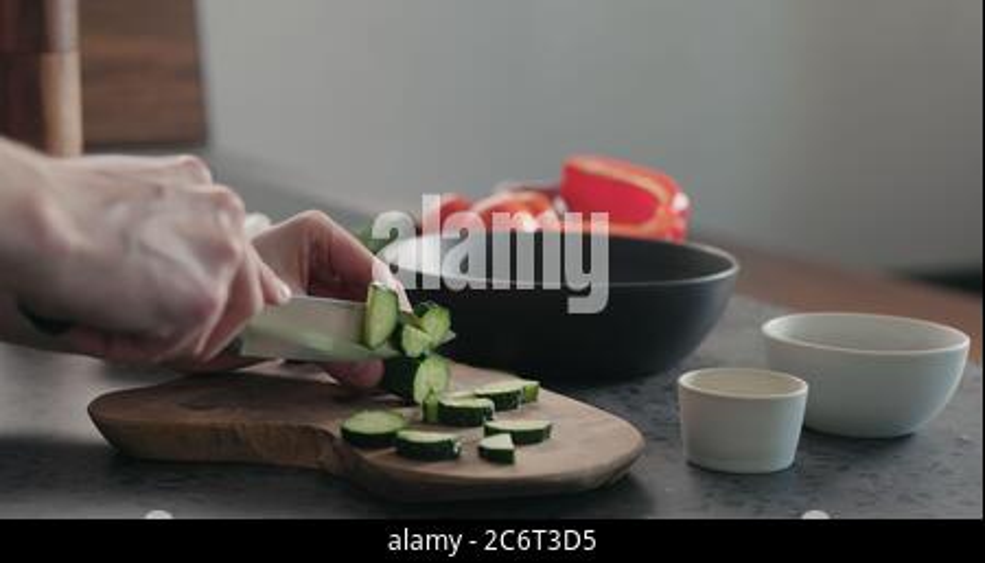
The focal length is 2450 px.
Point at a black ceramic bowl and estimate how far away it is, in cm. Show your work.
Location: (565, 338)
Opposite edges: (408, 294), (723, 307)
Apparent size = sqrt((723 - 408)^2 + (307 - 294)^2) = 315 px
True size: about 18.7 cm
Depth = focal length * true size / apparent size = 2450 * 18.7 / 315 = 145.4 cm
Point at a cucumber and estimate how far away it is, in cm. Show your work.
Location: (427, 445)
Opposite edges: (395, 443), (460, 447)
Apparent size = sqrt((460 - 395)^2 + (447 - 443)^2) = 65 px
True size: about 3.4 cm
Depth = focal length * true size / apparent size = 2450 * 3.4 / 65 = 128.2 cm
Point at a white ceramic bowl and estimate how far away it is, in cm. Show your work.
Location: (870, 369)
Opposite edges: (767, 353), (959, 382)
Apparent size = sqrt((959 - 767)^2 + (382 - 353)^2) = 194 px
True size: about 10.8 cm
Depth = focal length * true size / apparent size = 2450 * 10.8 / 194 = 136.4 cm
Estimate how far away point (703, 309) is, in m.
1.468
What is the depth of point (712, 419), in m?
1.291
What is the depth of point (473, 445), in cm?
128.1
